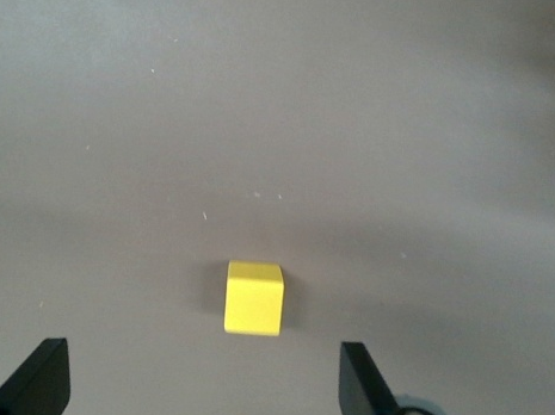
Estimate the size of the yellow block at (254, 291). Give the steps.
Physical span ≈ 6.5 cm
Edges: (251, 334), (257, 263)
Span in pixels = √((257 − 251)² + (334 − 263)²) = 71 px
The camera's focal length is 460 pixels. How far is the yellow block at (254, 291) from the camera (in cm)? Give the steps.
Depth = focal length × physical span / span in pixels = 460 × 6.5 / 71 = 42.1 cm
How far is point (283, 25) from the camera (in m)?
0.409
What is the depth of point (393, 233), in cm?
43.5
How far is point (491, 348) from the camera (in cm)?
44.9
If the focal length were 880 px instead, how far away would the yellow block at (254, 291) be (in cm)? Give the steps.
Depth = focal length × physical span / span in pixels = 880 × 6.5 / 71 = 80.6 cm
